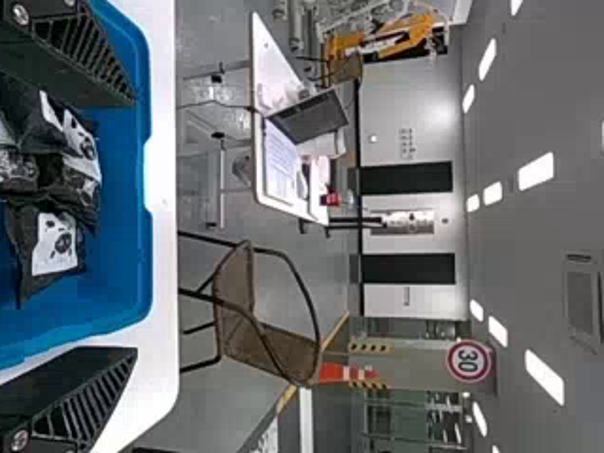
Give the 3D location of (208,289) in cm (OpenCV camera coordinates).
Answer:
(-54.5, 36.7, 236.7)

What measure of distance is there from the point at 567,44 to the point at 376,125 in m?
4.55

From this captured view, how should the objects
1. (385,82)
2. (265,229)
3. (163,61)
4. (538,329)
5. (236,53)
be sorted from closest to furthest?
1. (163,61)
2. (236,53)
3. (265,229)
4. (538,329)
5. (385,82)

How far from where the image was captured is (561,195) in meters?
4.37

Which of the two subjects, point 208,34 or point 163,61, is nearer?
point 163,61

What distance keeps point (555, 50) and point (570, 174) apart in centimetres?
140.7

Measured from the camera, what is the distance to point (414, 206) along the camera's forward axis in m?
8.73

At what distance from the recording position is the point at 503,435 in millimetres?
6849

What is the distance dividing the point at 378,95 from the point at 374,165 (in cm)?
143.0

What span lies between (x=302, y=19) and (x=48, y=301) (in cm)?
512.1

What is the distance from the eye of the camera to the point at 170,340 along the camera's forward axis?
63.0cm

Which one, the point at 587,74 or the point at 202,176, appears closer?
the point at 202,176

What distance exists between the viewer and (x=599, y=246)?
3608mm

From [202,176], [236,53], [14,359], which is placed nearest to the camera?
[14,359]

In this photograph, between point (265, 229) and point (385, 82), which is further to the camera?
point (385, 82)

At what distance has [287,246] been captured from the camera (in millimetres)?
4326

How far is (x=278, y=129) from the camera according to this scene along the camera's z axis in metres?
1.39

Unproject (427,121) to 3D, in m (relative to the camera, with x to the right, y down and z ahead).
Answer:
(2.556, -2.146, 8.445)

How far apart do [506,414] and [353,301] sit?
3597 mm

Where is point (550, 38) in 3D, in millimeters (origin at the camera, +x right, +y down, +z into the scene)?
(2731, -2074, 4568)

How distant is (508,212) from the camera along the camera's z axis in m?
6.26

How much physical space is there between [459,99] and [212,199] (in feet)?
23.98

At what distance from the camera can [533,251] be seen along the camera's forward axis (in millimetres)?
5258
